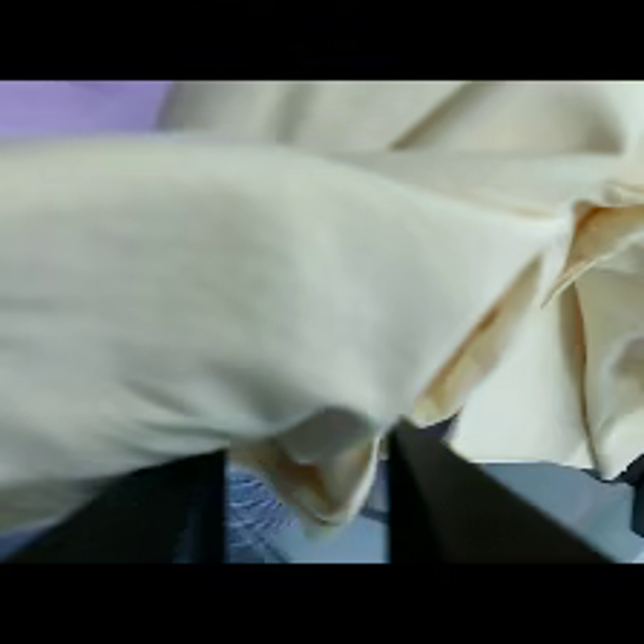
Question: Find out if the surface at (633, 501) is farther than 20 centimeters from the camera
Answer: yes

